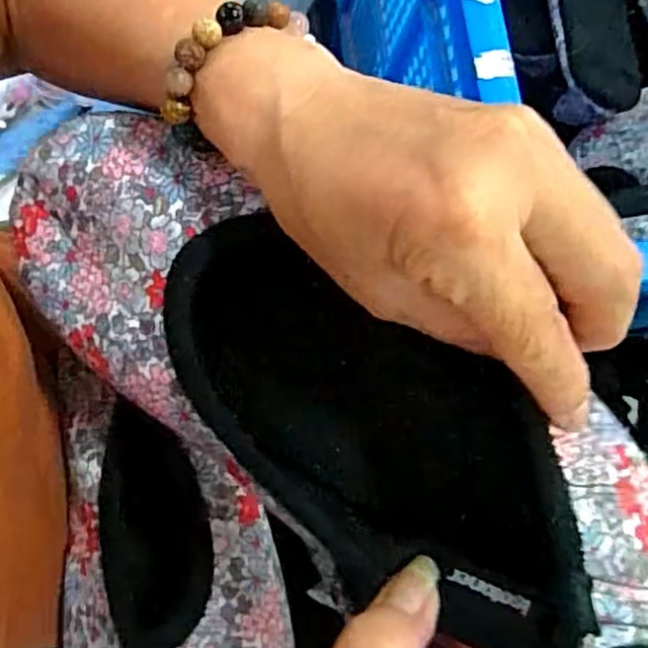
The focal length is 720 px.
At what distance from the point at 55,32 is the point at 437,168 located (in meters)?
0.19

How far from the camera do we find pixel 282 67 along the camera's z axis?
0.21 metres

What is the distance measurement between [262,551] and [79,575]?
3.22 inches

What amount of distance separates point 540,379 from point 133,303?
13.7 centimetres

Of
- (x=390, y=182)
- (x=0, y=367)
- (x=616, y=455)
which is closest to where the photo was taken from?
(x=390, y=182)

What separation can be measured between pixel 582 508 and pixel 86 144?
201 mm

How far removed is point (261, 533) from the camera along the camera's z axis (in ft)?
1.01

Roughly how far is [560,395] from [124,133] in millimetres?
171

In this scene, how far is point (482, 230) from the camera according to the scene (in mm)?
167

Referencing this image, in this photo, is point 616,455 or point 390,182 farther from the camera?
point 616,455

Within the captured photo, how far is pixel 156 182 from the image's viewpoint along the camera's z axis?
0.25m

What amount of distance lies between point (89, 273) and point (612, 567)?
0.623 feet

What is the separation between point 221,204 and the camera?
0.794ft

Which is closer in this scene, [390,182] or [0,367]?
[390,182]

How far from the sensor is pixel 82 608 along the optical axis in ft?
1.02

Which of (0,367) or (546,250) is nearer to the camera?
(546,250)

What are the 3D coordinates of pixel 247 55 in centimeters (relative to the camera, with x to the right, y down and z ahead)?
(-2.4, -8.5, 21.7)

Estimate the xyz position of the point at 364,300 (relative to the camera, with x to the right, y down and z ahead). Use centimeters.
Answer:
(1.1, -0.8, 21.1)

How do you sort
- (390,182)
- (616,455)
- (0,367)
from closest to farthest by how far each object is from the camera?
1. (390,182)
2. (616,455)
3. (0,367)

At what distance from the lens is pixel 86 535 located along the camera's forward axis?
312mm

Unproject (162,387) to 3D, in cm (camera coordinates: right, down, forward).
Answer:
(-5.7, 2.1, 25.1)

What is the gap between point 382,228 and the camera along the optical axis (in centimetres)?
17.9

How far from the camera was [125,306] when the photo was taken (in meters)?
0.25
